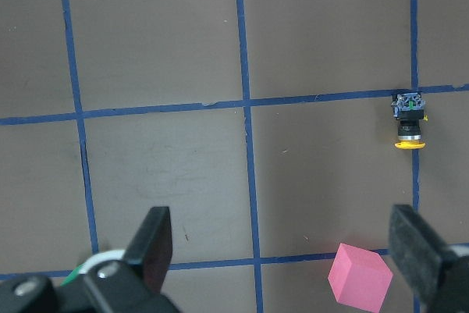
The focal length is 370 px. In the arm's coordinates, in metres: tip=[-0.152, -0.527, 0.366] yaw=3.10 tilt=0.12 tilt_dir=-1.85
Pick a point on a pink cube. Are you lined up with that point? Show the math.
Pink cube: pixel (360, 277)
Going straight down, the gripper lands at: (261, 127)
Error right in the image ≈ 0.127 m
Error up in the image ≈ -0.193 m
Image right, in the arm's axes = (cos(yaw), sin(yaw)) = (cos(3.10), sin(3.10)) = (-0.999, 0.042)
Image up, in the arm's axes = (-sin(yaw), cos(yaw)) = (-0.042, -0.999)
Move = error right × image right + error up × image up = 0.127 × (-0.999, 0.042) + (-0.193) × (-0.042, -0.999) = (-0.119, 0.198) m
New position = tip + move = (-0.152, -0.527) + (-0.119, 0.198) = (-0.271, -0.329) m
Length of the move = √((-0.119)² + 0.198²) = 0.231 m
Lined up (within 0.02 m)? 0.231 ≥ 0.02, so no
